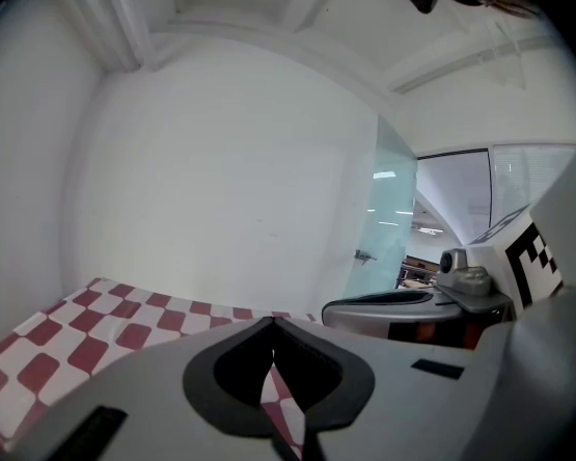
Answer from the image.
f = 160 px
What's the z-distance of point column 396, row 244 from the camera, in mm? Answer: 1524
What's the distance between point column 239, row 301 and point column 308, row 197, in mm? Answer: 923
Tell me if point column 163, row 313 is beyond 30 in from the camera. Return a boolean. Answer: False
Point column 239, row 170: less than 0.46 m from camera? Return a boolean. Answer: False
